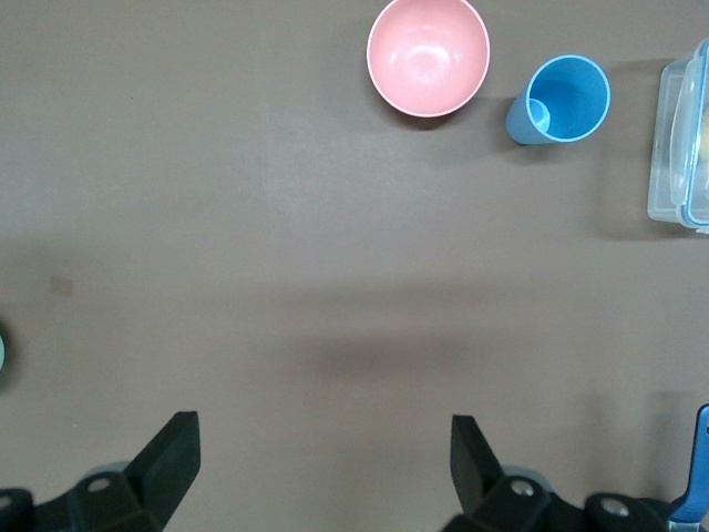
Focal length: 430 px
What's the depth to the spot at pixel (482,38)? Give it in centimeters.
47.1cm.
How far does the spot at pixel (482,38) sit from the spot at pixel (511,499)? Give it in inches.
roughly 19.4in
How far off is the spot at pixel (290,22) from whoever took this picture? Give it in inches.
20.4in, roughly.
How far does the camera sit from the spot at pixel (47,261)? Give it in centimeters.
Somewhere near 55.7cm.
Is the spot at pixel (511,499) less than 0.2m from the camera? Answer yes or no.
yes
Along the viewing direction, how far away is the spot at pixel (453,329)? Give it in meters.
That's 0.562m.
